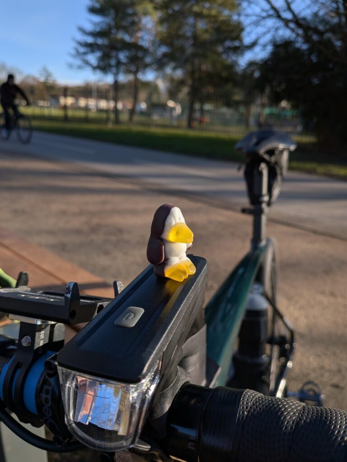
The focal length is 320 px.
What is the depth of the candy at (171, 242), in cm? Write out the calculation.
Opposite edges: (167, 204), (173, 280)
True span ≈ 4.4 cm
Apparent span = √((173 − 167)² + (280 − 204)²) = 76 px
Distance = focal length × true span ÷ apparent span = 320 × 4.4 ÷ 76 = 18.5 cm
